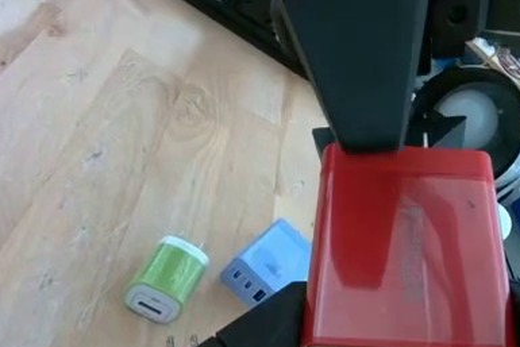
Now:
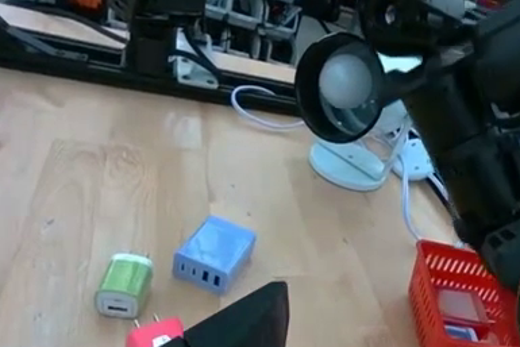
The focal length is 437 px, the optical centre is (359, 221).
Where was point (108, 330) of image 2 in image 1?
[130, 329]
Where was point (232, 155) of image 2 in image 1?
[308, 145]
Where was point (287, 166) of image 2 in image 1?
hidden
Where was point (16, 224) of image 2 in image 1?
[55, 143]
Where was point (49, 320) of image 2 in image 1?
[60, 293]
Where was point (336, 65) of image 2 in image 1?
[467, 100]
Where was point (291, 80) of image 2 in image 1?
hidden
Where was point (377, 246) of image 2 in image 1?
hidden
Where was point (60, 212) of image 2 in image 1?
[110, 145]
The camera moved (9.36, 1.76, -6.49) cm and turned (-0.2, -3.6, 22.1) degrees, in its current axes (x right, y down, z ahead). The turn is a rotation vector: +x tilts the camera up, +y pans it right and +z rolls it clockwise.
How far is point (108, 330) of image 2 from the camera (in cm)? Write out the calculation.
Same point in image 1: (130, 329)
Lens distortion: small
Without the rotation = (130, 329) rotated by (0.2, 3.6, -22.1) degrees = (218, 395)
Disparity in x = 218 - 108 = 110 px
Pixels from centre = 218 - 359 = -141 px
Depth = (focal length * move right - pixels from centre * move ahead) / disparity = (437 * 9.36 - (-141) * (-6.49)) / 110 = (4090.32 - 915.09) / 110 = 3175.23 / 110 = 28.9 cm
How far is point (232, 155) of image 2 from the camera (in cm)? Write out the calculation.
Same point in image 1: (308, 145)
Lens distortion: small
Without the rotation = (308, 145) rotated by (0.2, 3.6, -22.1) degrees = (310, 163)
Disparity in x = 310 - 232 = 78 px
Pixels from centre = 310 - 359 = -49 px
Depth = (focal length * move right - pixels from centre * move ahead) / disparity = (437 * 9.36 - (-49) * (-6.49)) / 78 = (4090.32 - 318.01) / 78 = 3772.31 / 78 = 48.4 cm
